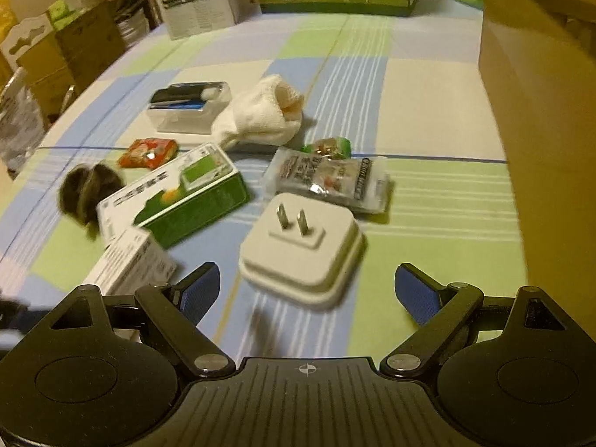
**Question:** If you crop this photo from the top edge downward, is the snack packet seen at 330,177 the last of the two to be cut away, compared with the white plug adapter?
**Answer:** no

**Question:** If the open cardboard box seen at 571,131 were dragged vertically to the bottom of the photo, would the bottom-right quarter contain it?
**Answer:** yes

